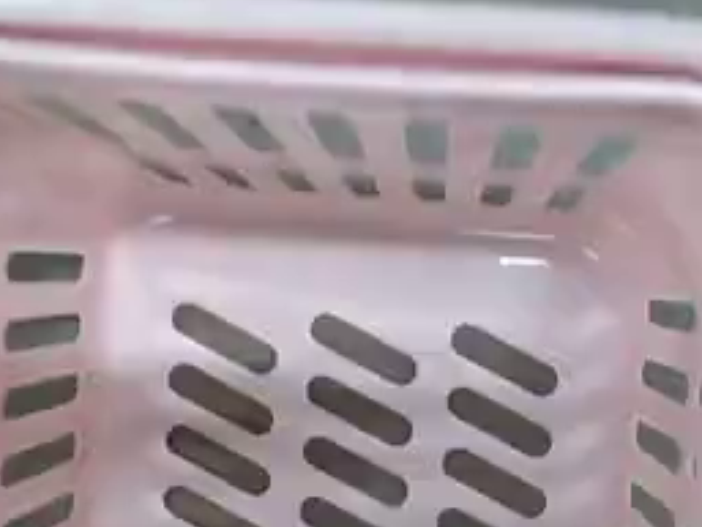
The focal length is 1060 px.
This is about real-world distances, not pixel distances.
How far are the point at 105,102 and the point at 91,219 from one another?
4.53 inches

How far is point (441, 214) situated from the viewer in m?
0.297

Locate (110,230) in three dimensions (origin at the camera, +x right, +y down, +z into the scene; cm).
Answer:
(-6.8, -0.9, 30.8)

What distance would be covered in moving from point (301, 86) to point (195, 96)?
0.022 metres

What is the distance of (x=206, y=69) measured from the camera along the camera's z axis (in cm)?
16.2

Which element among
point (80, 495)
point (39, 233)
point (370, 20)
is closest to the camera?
point (370, 20)

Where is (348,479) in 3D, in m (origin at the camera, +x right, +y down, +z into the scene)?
(-0.001, 0.065, 0.312)

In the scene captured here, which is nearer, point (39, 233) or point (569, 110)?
point (569, 110)

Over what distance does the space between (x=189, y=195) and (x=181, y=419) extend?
0.219 feet

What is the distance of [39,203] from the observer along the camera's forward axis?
26.1 cm

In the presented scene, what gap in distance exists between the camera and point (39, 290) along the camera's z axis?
0.274 meters

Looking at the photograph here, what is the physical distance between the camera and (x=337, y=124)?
0.186 metres

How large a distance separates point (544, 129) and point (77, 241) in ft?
0.522

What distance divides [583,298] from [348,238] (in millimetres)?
70

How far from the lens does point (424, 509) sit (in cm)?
31.0

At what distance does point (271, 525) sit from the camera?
31.4 cm

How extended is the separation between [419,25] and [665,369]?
139 millimetres

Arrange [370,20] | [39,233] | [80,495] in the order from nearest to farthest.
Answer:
[370,20]
[39,233]
[80,495]

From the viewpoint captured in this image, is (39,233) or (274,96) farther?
(39,233)

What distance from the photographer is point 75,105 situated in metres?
0.191

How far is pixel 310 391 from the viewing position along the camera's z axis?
1.027 feet

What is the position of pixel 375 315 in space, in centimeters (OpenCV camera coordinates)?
(0.7, 1.6, 31.1)

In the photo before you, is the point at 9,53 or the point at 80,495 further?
the point at 80,495
